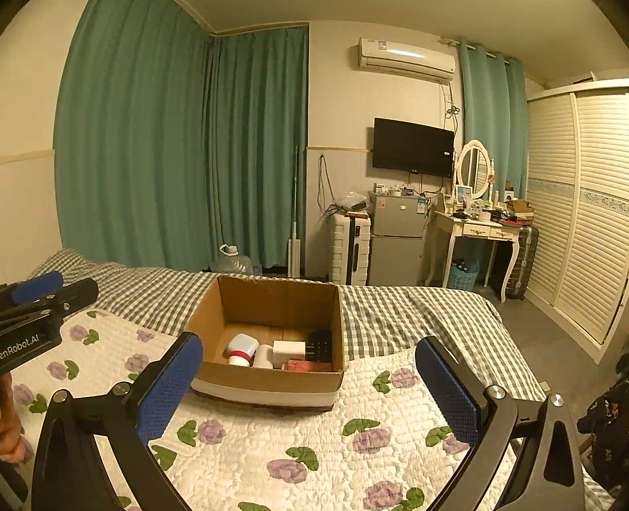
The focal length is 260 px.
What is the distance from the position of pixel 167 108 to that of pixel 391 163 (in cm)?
176.6

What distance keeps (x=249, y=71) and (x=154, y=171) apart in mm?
1299

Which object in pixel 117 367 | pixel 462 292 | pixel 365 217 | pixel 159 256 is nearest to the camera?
pixel 117 367

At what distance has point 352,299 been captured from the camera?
0.569 m

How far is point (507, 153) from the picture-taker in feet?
5.759

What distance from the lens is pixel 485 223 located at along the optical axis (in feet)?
5.426

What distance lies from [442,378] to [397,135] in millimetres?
2146

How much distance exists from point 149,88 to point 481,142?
8.557 ft

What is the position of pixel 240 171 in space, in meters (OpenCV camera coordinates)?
(-0.659, -0.754, 2.143)

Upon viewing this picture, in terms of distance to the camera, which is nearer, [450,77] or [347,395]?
[347,395]

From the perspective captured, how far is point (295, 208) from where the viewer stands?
7.265ft

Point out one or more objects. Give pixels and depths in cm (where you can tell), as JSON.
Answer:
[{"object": "white block", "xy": [288, 349], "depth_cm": 37.1}, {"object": "floral quilt", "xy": [310, 447], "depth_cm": 26.1}, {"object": "open cardboard box", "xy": [265, 377], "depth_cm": 27.7}, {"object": "red band", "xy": [244, 354]}]

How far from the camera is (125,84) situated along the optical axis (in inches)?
34.65

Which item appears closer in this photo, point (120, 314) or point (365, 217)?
point (120, 314)

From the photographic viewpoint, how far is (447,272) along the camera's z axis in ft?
5.907

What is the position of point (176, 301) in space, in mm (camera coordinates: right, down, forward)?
(-304, 101, 502)

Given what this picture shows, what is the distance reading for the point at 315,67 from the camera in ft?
5.896

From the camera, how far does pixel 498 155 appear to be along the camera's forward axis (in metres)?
1.790
